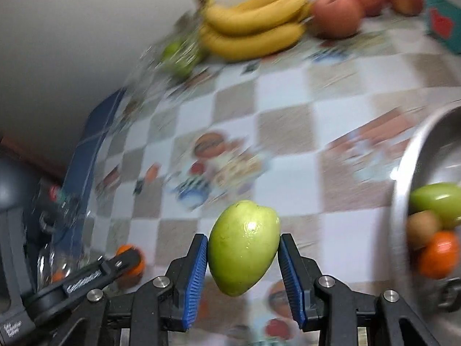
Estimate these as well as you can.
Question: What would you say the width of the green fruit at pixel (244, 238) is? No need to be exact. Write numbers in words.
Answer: three centimetres

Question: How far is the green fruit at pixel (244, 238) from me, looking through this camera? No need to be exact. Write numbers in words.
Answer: ten centimetres

